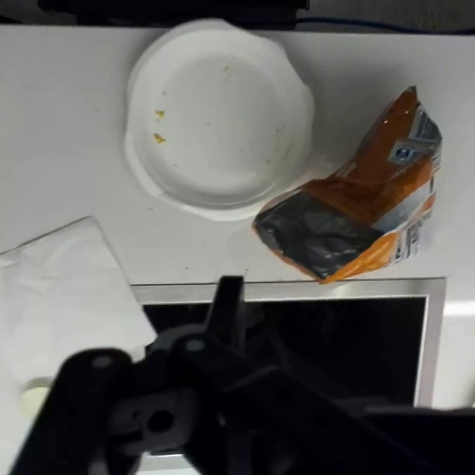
Out of the napkin and the orange packet, which is closer in?
Answer:
orange packet
Does the orange packet measure less than 30 centimeters from side to side?
Answer:
yes
need distance the napkin at (57, 294) to the trash chute at (431, 339)
(in centimetres) Leave out the unit.
Answer:
33.5
The trash chute is how far from the camera, in centimetres? Leave out the unit.
Answer:
48.1
